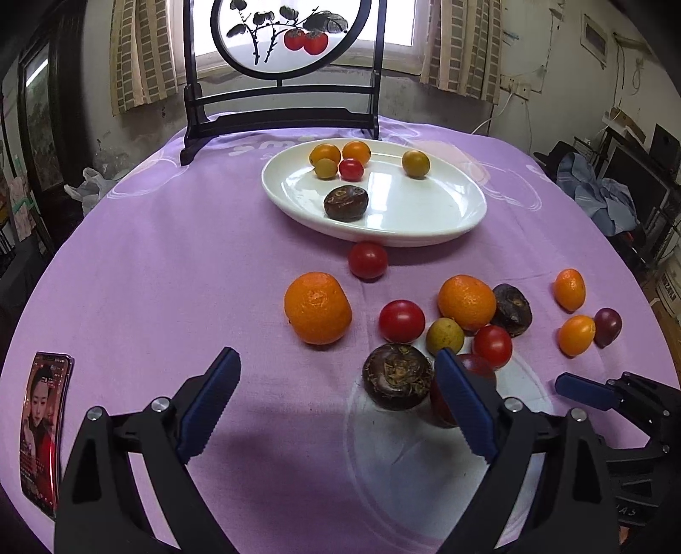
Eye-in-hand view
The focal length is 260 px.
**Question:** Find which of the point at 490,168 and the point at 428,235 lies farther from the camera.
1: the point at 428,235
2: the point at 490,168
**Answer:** 2

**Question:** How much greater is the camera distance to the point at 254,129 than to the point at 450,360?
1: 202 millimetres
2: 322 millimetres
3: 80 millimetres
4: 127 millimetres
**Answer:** 2

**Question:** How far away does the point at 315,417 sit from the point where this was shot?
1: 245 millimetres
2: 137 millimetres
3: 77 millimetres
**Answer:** 2

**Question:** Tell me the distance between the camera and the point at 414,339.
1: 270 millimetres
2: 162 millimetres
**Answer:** 2

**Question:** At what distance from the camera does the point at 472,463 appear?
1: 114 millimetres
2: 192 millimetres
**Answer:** 1

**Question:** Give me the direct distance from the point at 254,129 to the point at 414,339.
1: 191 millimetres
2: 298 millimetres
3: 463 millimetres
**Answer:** 3

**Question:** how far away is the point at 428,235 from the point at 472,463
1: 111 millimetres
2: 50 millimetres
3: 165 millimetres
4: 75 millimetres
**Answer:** 3

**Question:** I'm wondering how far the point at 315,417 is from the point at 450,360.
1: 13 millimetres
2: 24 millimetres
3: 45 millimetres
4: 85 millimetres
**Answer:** 4

